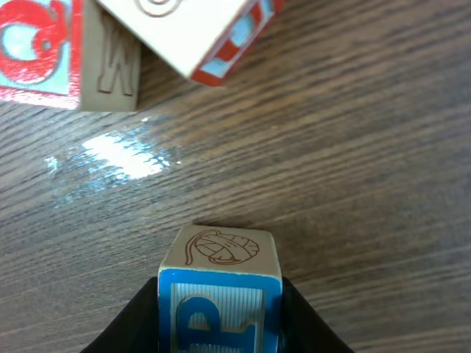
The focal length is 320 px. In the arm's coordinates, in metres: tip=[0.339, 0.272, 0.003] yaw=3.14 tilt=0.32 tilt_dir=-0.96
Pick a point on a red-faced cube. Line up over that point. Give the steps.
Red-faced cube: pixel (200, 32)
Spot straight below the gripper: (218, 292)
Error right in the image: about 0.000 m
Error up in the image: about 0.068 m
Image right, in the arm's axes = (cos(yaw), sin(yaw)) = (cos(3.14), sin(3.14)) = (-1.000, 0.002)
Image up, in the arm's axes = (-sin(yaw), cos(yaw)) = (-0.002, -1.000)
Move = error right * image right + error up * image up = 0.000 * (-1.000, 0.002) + 0.068 * (-0.002, -1.000) = (0.000, -0.068) m
New position = tip + move = (0.339, 0.272) + (0.000, -0.068) = (0.339, 0.204) m
Distance to move = sqrt(0.000^2 + (-0.068)^2) = 0.068 m
Already lined up (within 0.02 m)? 0.068 >= 0.02, so no
